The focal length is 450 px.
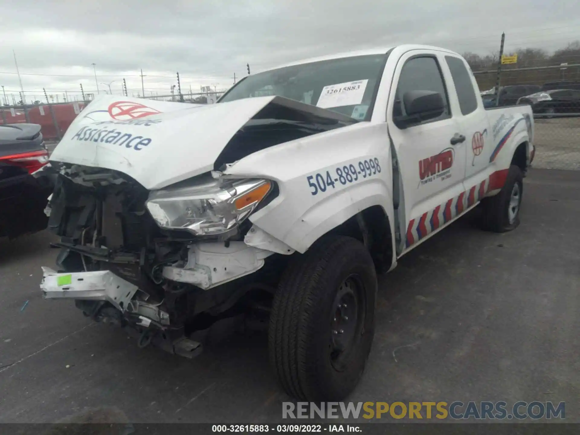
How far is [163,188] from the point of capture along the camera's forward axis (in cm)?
204

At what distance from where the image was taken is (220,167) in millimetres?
2066

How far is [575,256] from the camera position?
4.38 metres

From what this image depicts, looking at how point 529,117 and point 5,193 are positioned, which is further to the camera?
point 529,117

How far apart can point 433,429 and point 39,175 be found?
3.12m

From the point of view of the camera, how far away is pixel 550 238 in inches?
193

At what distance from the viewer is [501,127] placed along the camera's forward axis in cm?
462

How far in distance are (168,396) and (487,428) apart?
5.58 ft

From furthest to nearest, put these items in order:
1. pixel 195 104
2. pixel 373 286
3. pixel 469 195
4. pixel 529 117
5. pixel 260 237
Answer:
1. pixel 529 117
2. pixel 469 195
3. pixel 195 104
4. pixel 373 286
5. pixel 260 237

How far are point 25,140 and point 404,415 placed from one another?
4.45 metres

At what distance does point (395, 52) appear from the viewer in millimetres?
3322

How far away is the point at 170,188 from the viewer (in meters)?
2.04

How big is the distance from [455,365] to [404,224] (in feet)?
3.00

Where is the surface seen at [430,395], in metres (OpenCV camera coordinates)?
(0.77, 0.98, 2.47)

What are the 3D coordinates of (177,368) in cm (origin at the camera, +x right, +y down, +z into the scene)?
(-71, 95, 283)

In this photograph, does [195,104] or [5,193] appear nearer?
[195,104]

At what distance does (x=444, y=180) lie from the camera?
11.6 ft

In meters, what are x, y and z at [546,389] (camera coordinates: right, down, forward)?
(1.40, 0.94, 2.47)

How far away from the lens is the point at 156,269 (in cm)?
207

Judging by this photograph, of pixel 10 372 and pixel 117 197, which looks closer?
pixel 117 197

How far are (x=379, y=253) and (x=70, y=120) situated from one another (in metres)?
17.4

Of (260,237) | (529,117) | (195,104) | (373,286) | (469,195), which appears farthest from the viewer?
(529,117)

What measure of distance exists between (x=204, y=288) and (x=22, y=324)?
92.2 inches
